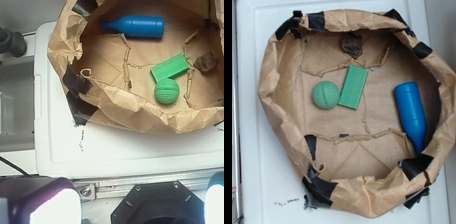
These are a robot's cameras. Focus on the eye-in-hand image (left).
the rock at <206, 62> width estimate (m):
0.032
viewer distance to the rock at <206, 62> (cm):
28.0
